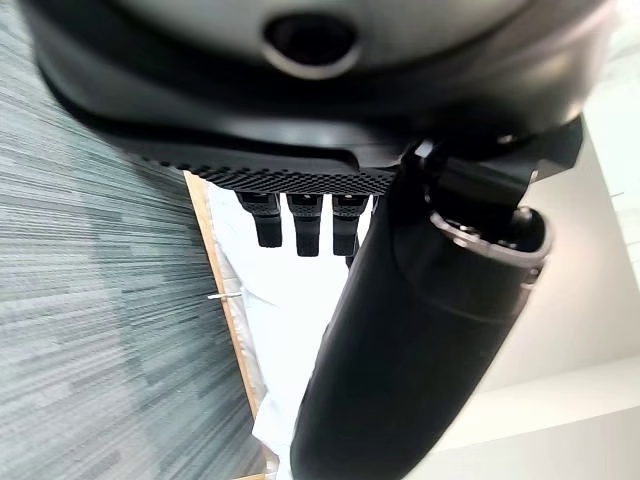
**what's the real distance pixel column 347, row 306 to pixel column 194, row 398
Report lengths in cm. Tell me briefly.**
Somewhere around 109.9 cm.

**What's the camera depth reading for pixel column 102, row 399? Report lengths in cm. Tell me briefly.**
70.4 cm, roughly.

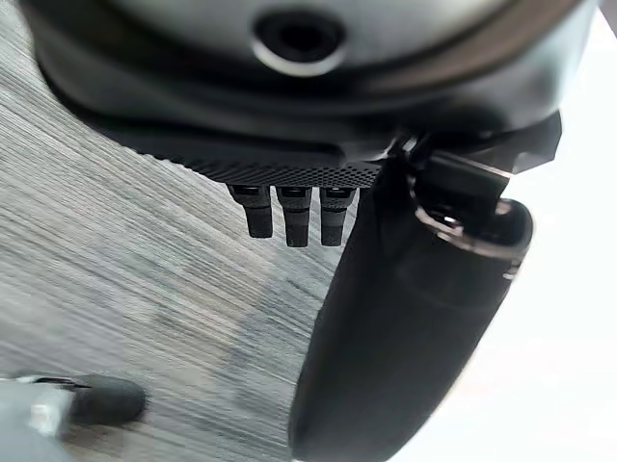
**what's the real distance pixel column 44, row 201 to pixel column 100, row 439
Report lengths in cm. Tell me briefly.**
Somewhere around 39.2 cm.

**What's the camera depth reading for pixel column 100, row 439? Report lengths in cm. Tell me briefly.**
45.2 cm, roughly.

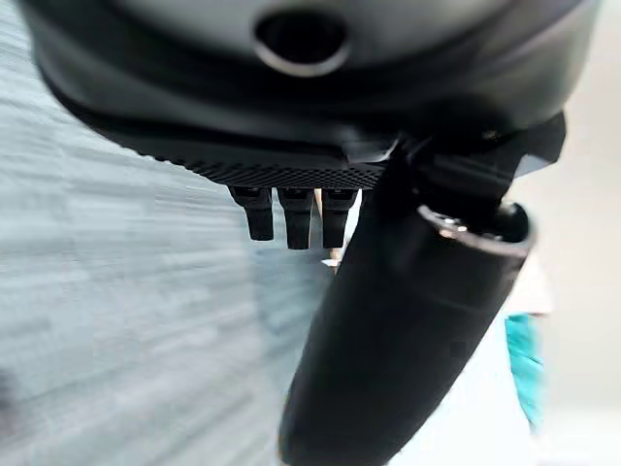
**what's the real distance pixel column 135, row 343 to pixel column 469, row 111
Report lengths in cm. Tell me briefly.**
Somewhere around 73.4 cm.

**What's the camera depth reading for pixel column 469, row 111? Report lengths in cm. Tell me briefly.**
5.2 cm, roughly.

